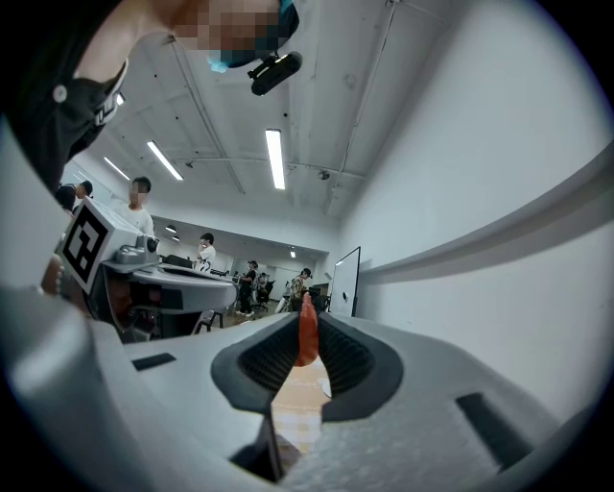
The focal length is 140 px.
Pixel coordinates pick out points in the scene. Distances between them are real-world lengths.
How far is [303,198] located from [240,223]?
1881mm

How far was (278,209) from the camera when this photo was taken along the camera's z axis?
3.948 m

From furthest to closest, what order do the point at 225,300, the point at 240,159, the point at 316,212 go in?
the point at 316,212 → the point at 240,159 → the point at 225,300

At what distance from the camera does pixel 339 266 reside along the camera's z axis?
2.487 metres

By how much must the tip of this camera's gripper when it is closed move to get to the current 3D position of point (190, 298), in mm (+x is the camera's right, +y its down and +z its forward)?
(-89, -7, -11)

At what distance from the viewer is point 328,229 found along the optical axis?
3836 millimetres

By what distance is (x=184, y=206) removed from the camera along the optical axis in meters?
3.899

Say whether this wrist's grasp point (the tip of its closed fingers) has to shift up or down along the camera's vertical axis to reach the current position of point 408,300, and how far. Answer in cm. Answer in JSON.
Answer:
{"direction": "down", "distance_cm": 43.8}

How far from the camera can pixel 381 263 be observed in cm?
136.5

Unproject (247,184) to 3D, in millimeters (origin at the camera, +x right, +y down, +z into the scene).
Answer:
(-1668, -1600, 3684)

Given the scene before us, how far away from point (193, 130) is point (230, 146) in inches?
40.64

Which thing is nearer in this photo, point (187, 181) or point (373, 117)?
point (373, 117)

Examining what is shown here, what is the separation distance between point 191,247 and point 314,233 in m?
5.469

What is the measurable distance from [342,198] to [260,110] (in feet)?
7.483

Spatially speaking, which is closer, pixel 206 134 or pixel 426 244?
pixel 426 244

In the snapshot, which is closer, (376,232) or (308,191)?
(376,232)

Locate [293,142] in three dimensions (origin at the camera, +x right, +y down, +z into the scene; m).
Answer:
(-0.231, -1.626, 2.074)

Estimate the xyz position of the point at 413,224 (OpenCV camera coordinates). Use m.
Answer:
(0.822, -0.143, 0.975)

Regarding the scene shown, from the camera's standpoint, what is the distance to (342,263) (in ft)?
7.388

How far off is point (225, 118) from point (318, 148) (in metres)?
1.748

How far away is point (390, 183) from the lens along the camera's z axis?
140.1cm

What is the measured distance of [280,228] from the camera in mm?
3797

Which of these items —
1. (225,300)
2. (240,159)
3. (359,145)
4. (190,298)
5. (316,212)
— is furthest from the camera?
(316,212)

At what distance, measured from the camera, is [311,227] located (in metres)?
3.835

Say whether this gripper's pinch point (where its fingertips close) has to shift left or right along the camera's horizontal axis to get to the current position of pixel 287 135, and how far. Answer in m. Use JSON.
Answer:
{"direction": "left", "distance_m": 0.338}

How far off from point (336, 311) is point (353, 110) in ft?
9.325

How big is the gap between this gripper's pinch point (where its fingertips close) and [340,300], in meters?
2.073
